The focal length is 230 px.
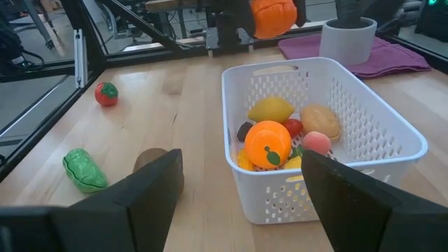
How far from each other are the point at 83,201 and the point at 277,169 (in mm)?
222

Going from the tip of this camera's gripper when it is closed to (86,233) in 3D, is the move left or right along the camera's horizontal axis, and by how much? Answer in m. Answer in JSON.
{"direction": "left", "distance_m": 0.038}

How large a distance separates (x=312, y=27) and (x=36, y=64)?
78.7cm

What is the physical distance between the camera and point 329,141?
0.27 meters

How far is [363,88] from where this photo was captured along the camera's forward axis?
23.7 cm

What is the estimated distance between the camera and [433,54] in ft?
1.38

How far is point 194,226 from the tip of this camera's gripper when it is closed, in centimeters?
14.5

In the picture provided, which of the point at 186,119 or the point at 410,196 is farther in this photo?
the point at 186,119

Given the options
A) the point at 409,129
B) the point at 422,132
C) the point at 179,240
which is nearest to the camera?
the point at 409,129

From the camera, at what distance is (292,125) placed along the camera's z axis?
0.30 metres

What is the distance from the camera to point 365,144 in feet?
0.78

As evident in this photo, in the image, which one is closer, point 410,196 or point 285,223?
point 410,196

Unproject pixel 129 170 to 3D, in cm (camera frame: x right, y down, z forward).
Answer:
(-12.3, 6.1, 29.7)

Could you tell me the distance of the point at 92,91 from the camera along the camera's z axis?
508mm

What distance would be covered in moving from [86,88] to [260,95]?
16.93 inches

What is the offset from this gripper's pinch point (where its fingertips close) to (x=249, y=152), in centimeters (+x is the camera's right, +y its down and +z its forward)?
(2.0, 1.3, 15.3)

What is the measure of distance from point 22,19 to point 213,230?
4.67 meters

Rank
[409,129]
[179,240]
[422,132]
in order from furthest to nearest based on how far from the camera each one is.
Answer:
[422,132] > [179,240] > [409,129]

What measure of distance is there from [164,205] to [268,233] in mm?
157

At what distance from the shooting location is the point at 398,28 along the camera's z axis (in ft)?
1.80

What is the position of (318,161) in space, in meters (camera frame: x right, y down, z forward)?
(0.039, 0.015, 0.094)

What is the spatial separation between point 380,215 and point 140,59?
64.0 centimetres

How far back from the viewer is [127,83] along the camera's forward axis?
521 millimetres

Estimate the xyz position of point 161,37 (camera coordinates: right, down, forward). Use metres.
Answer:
(-0.158, -0.221, 0.582)

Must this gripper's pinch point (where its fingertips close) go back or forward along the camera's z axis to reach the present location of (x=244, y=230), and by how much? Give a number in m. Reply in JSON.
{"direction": "forward", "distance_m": 0.104}

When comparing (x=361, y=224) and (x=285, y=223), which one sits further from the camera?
(x=285, y=223)

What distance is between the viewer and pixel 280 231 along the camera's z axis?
208 mm
